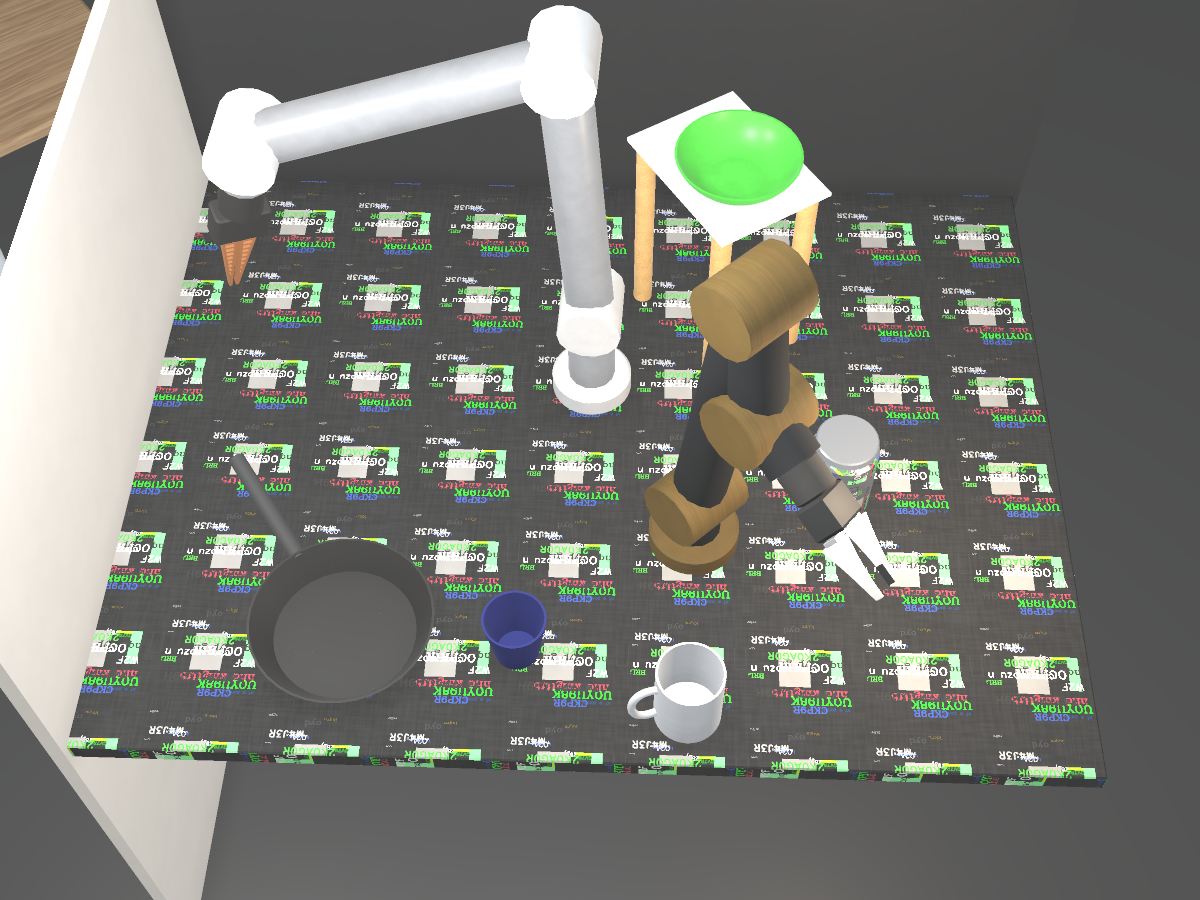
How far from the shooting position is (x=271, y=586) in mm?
2014

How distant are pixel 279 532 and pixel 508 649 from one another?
365 mm

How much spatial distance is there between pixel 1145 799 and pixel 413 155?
1.64 m

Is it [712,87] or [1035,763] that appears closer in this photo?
[1035,763]

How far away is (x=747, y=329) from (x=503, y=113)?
92.5 centimetres

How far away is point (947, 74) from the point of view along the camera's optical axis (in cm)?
225.9

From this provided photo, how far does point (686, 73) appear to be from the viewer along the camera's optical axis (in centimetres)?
227.5

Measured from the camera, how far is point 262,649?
197.1 cm

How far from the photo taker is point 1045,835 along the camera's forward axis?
260.7 centimetres

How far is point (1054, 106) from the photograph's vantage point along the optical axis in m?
3.63

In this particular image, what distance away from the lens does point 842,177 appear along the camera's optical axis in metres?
2.44

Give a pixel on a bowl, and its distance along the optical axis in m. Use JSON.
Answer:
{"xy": [739, 156], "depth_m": 2.064}

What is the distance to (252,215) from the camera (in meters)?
1.93

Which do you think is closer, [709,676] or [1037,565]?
[709,676]

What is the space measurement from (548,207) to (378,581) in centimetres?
71.8

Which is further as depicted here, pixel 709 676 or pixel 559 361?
pixel 559 361

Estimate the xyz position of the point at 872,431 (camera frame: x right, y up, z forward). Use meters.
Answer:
(0.358, 0.024, 2.024)

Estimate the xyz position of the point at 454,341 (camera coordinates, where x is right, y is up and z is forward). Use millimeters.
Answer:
(-216, 161, 2293)

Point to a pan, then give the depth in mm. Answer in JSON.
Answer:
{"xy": [334, 612], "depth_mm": 2026}
